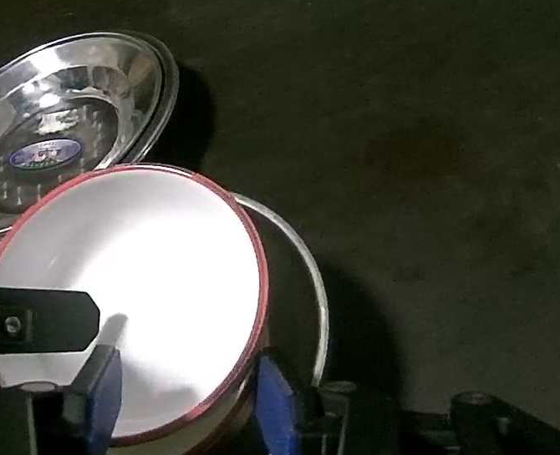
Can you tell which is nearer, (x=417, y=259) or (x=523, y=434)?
(x=523, y=434)

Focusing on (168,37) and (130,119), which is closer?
(130,119)

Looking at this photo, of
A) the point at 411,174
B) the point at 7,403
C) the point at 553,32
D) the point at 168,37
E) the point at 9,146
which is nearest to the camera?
the point at 7,403

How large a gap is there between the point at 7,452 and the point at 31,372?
8.8cm

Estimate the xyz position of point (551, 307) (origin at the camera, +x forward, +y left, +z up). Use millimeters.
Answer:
(207, -98, -29)

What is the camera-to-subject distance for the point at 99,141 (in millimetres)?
317

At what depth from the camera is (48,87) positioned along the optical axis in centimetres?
35.0

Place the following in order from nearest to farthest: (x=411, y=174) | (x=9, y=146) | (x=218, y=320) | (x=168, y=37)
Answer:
(x=218, y=320) → (x=411, y=174) → (x=9, y=146) → (x=168, y=37)

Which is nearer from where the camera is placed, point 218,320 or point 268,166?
point 218,320

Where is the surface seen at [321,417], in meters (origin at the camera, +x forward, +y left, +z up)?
(0.096, -0.007, -0.030)

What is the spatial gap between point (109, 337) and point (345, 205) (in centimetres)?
12.5

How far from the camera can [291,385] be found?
4.26 inches

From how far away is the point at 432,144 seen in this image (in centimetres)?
26.8

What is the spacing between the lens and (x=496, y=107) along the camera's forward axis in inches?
10.66

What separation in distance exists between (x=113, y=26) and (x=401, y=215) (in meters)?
0.27

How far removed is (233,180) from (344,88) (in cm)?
7.5

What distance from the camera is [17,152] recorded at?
1.098 ft

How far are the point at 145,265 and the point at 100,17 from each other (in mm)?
313

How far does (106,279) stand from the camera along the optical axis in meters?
0.18

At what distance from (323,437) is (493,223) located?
0.542 feet

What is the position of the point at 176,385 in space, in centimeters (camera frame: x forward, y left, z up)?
(15.3, 2.5, -4.0)

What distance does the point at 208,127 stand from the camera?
1.032 feet

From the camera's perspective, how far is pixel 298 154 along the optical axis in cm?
28.6
